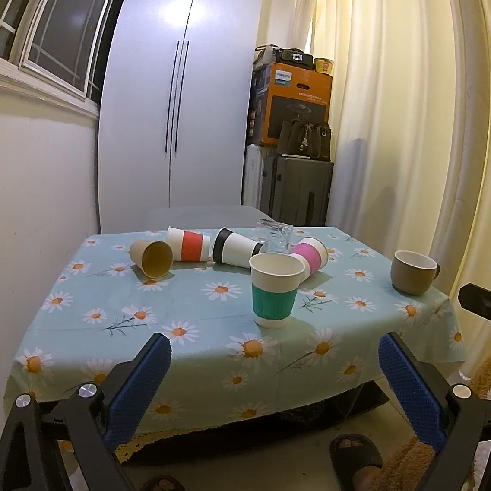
Relative to the brown mug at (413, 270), which way is the teal-sleeved paper cup in the photo: right or left?
Answer: left
Estimate the width of the teal-sleeved paper cup: is it above 10 cm? Reply YES or NO.
Answer: NO
